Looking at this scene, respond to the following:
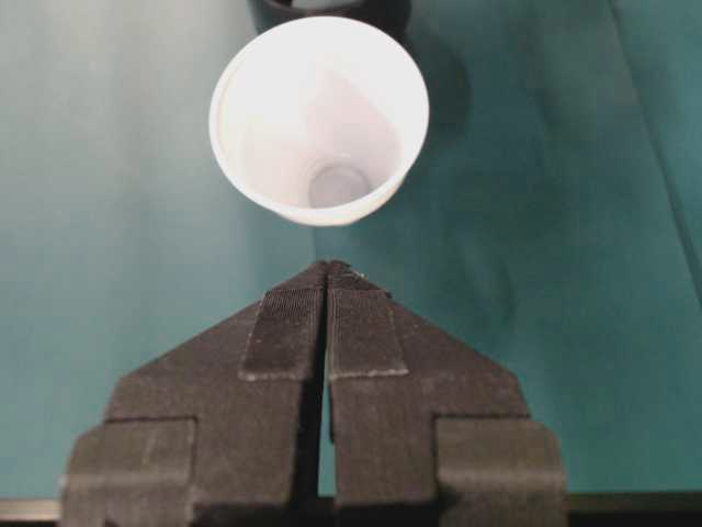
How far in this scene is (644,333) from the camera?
299 millimetres

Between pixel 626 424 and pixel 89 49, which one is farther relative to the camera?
pixel 89 49

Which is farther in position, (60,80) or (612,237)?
(60,80)

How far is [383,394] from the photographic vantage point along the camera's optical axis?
0.085 meters

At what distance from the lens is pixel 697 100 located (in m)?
0.327

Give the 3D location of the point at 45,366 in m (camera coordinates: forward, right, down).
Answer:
(0.315, -0.133, 0.041)

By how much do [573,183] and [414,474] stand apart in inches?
10.59

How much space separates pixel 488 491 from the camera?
74 millimetres

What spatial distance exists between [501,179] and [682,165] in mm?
80

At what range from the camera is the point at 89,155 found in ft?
1.121

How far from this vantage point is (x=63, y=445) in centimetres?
30.4

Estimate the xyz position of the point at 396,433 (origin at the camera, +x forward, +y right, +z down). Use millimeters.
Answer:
(80, 6, 18)

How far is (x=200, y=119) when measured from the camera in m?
0.343

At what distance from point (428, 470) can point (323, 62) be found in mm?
231

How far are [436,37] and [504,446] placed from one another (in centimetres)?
30.0

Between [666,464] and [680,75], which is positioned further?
[680,75]

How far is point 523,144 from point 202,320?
16.6 centimetres

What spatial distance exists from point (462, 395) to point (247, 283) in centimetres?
24.0

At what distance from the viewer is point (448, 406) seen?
83mm

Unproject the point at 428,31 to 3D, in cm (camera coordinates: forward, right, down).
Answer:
(34.7, 4.0, -11.8)

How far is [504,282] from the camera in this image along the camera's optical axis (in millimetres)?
310
